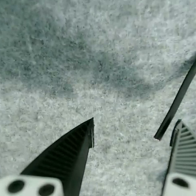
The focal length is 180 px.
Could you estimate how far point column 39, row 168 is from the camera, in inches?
It's 3.3 in away.

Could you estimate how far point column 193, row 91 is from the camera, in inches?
It's 5.1 in away.

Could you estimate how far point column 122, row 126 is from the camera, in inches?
It's 5.8 in away.

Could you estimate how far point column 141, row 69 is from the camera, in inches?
It's 4.8 in away.

